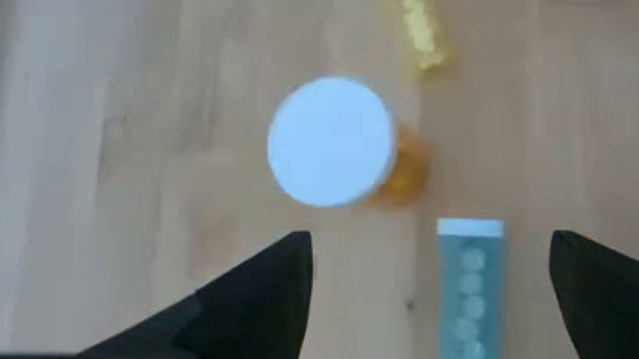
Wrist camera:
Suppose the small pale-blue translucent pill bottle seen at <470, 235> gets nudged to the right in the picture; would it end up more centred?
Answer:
no
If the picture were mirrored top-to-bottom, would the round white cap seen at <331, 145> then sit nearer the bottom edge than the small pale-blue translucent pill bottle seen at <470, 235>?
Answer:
yes
